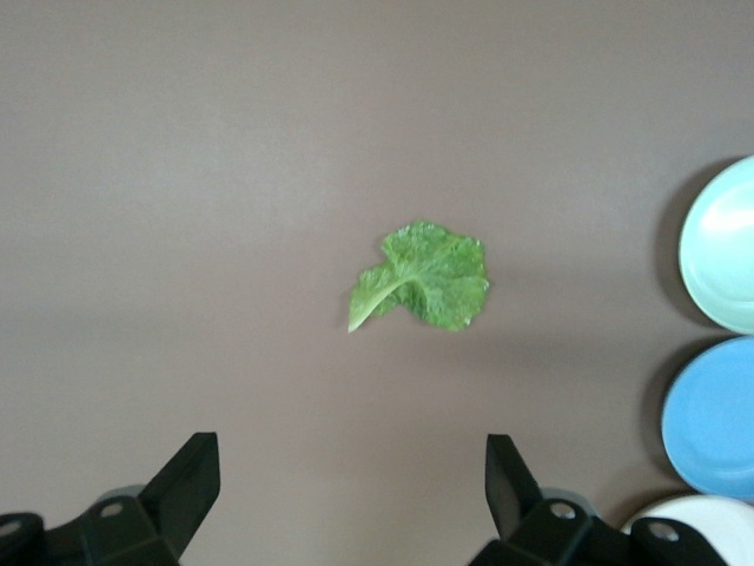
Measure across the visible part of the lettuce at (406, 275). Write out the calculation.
Physical span ≈ 14.4 cm
Edge pixels: (360, 276), (486, 275)
Span in pixels = √((486 - 360)² + (276 - 275)²) = 126 px
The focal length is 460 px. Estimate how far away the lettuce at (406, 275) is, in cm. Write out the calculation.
Depth = focal length × physical span / span in pixels = 460 × 14.4 / 126 = 52.6 cm
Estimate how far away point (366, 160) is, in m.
0.51
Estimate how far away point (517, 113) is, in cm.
50.3
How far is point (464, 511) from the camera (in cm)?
56.9
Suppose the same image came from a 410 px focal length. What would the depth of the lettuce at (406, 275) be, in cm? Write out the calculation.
Depth = focal length × physical span / span in pixels = 410 × 14.4 / 126 = 46.9 cm
